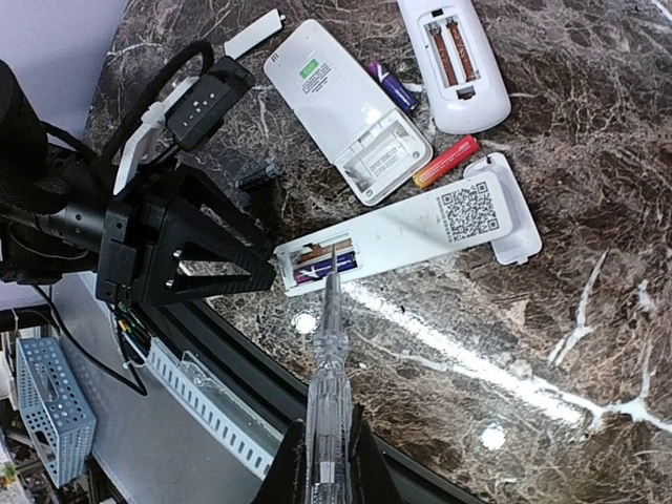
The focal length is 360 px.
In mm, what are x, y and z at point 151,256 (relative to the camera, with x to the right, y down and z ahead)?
(-95, 2, 180)

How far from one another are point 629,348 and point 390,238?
15.8cm

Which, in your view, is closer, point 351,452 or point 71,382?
point 351,452

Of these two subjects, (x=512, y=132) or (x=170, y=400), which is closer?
(x=512, y=132)

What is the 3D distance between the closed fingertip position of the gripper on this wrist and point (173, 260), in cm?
13.6

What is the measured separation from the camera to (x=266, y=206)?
26.7cm

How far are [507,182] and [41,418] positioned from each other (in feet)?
3.04

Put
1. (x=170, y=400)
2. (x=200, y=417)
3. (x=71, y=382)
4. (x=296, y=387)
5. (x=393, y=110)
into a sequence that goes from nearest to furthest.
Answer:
(x=393, y=110) → (x=296, y=387) → (x=200, y=417) → (x=170, y=400) → (x=71, y=382)

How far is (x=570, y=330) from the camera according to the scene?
0.551 feet

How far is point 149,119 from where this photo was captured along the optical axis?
6.27 inches

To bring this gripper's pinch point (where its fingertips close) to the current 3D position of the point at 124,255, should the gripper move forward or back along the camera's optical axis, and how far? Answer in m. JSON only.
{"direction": "forward", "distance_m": 0.071}

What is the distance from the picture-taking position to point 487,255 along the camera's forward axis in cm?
19.1

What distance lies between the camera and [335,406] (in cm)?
8.5

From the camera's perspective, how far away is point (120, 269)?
168 mm

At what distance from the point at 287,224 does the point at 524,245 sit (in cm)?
16.0

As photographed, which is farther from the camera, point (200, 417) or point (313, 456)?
point (200, 417)

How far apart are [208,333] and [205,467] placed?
166 mm

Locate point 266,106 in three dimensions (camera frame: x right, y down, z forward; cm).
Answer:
(-4.7, -11.3, 26.2)

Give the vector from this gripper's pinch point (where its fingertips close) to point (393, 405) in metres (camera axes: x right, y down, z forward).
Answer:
(0.045, 0.051, 0.131)

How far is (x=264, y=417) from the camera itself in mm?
282

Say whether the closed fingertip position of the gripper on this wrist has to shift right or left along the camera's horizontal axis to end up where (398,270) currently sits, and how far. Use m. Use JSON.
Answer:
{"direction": "right", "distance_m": 0.044}

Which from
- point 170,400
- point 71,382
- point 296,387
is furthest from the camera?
point 71,382

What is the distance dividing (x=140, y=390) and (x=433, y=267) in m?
0.32

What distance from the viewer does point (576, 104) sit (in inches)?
6.19

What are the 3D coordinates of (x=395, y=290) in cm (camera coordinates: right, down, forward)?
(4.3, 2.3, 22.1)

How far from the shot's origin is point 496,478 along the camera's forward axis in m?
0.19

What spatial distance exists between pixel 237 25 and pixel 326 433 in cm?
32.5
